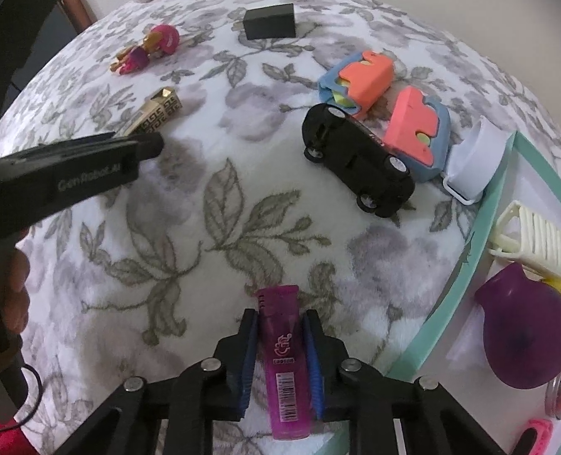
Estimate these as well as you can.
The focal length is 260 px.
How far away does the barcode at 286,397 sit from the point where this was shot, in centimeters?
9.7
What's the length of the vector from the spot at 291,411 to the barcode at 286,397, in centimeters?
0.7
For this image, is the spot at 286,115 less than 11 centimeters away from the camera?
no
